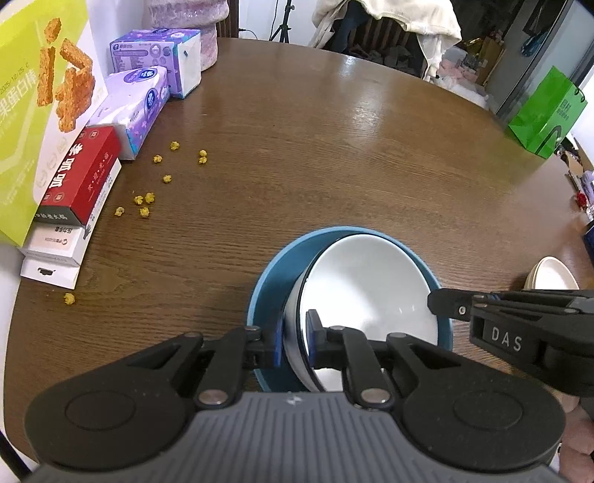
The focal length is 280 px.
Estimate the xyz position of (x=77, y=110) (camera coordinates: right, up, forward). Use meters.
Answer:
(-0.227, 0.143, 0.194)

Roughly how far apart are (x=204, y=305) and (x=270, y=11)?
65.45 inches

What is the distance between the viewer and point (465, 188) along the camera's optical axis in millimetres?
373

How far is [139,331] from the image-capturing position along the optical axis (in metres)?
0.206

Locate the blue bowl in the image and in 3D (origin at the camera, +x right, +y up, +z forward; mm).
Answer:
[267, 282], at (-18, -22, 176)

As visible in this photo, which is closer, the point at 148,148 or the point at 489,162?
the point at 148,148

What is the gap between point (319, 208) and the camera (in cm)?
29.7

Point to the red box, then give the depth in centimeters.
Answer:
(82, 175), 19.8 centimeters

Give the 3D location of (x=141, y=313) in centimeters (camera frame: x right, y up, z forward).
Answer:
(-13.6, -5.7, 21.4)

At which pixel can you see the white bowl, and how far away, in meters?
(364, 290), 0.181 meters

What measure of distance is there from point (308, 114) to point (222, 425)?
0.401 meters

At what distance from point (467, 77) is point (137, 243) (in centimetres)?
405.6

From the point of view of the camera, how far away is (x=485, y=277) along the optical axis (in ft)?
0.988

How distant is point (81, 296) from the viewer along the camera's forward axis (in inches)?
8.08

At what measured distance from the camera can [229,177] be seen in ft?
0.969

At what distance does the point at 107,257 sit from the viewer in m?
0.228

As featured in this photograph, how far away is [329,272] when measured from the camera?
6.71 inches

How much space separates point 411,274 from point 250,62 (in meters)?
0.477

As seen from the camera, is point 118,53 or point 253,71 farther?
point 253,71

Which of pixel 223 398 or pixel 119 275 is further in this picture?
pixel 119 275
